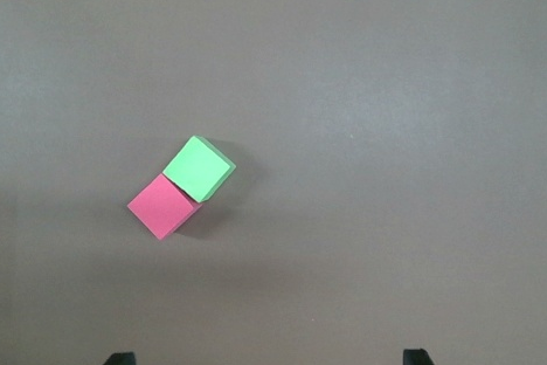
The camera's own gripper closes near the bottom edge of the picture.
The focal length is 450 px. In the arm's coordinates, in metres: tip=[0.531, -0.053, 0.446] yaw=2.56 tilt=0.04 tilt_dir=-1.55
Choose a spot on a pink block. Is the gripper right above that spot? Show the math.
Pink block: pixel (161, 206)
Where the gripper would land: (297, 208)
Gap right in the picture ≈ -0.163 m
Gap up in the picture ≈ 0.011 m
Picture right, in the arm's axes = (cos(yaw), sin(yaw)) = (cos(2.56), sin(2.56)) = (-0.836, 0.549)
Picture up, in the arm's axes = (-sin(yaw), cos(yaw)) = (-0.549, -0.836)
Move = gap right · picture right + gap up · picture up = -0.163 · (-0.836, 0.549) + 0.011 · (-0.549, -0.836) = (0.130, -0.099) m
Goal = tip + move = (0.531, -0.053) + (0.130, -0.099) = (0.661, -0.152) m
Length of the move = √(0.130² + (-0.099)²) = 0.163 m
Lined up (within 0.02 m)? 0.163 ≥ 0.02, so no
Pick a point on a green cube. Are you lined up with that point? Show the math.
Green cube: pixel (200, 169)
Where the gripper would land: (297, 208)
Gap right in the picture ≈ -0.113 m
Gap up in the picture ≈ 0.056 m
Picture right, in the arm's axes = (cos(yaw), sin(yaw)) = (cos(2.56), sin(2.56)) = (-0.836, 0.549)
Picture up, in the arm's axes = (-sin(yaw), cos(yaw)) = (-0.549, -0.836)
Move = gap right · picture right + gap up · picture up = -0.113 · (-0.836, 0.549) + 0.056 · (-0.549, -0.836) = (0.064, -0.109) m
Goal = tip + move = (0.531, -0.053) + (0.064, -0.109) = (0.595, -0.162) m
Length of the move = √(0.064² + (-0.109)²) = 0.126 m
Lined up (within 0.02 m)? 0.126 ≥ 0.02, so no
